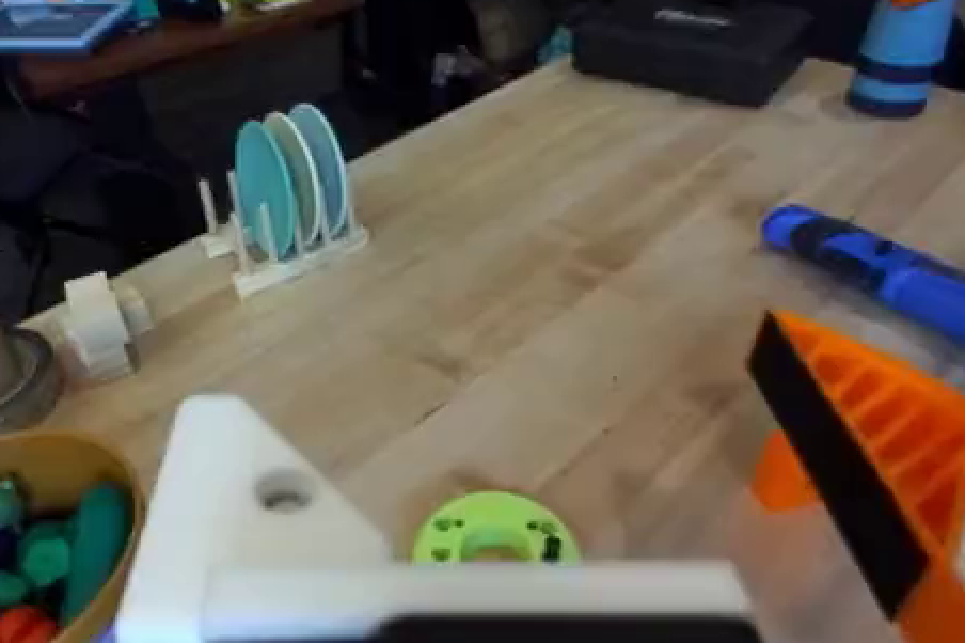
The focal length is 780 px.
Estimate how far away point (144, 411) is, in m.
0.549
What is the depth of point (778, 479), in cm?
42.7
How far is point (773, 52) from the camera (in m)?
0.817
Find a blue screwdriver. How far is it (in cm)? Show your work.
Pixel: (959, 304)
Opposite edges: (908, 317), (933, 259)
Size in the image = √((933 − 908)² + (317 − 259)²) = 63 px
True size ≈ 4.4 cm
Depth = focal length × true size / size in the image = 780 × 4.4 / 63 = 54.5 cm
